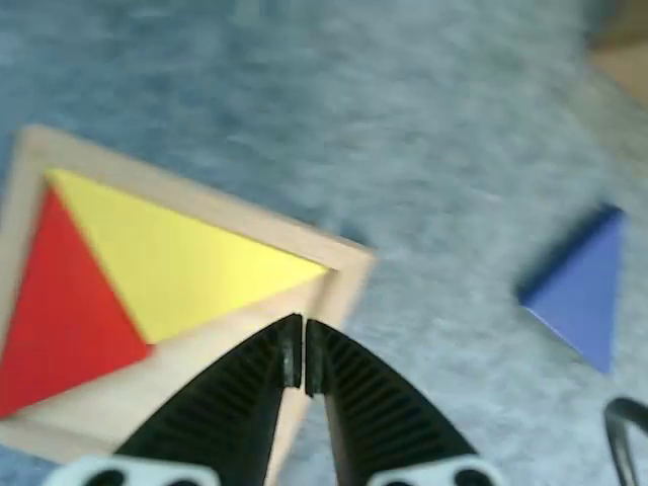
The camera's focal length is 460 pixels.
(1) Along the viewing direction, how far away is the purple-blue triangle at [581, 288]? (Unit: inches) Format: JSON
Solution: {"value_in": 6.6}
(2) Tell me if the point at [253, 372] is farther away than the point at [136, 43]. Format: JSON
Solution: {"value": false}
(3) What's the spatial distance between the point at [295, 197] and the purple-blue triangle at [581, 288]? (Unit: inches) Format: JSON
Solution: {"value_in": 4.3}
